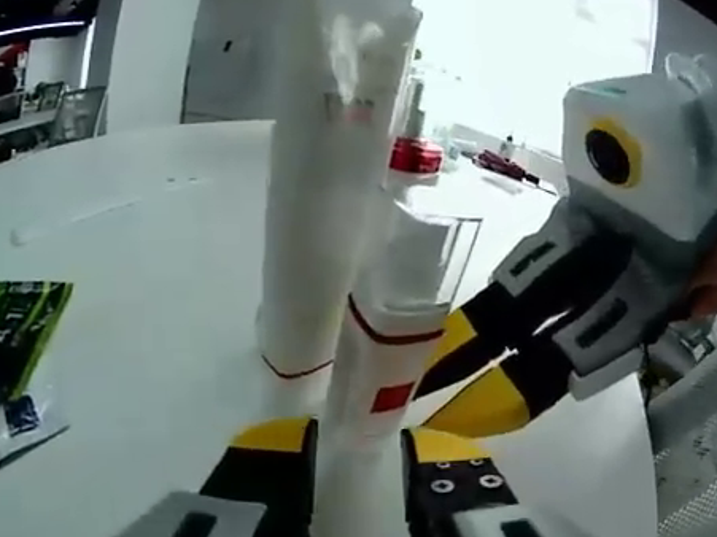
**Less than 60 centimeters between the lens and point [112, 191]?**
Yep

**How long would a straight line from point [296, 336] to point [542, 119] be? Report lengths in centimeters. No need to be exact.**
239 centimeters

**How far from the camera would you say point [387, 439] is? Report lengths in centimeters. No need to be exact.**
15 centimeters

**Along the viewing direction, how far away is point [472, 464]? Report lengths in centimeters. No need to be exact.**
8 centimeters

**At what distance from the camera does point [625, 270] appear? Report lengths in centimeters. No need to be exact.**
11 centimeters

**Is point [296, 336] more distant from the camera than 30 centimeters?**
Nope

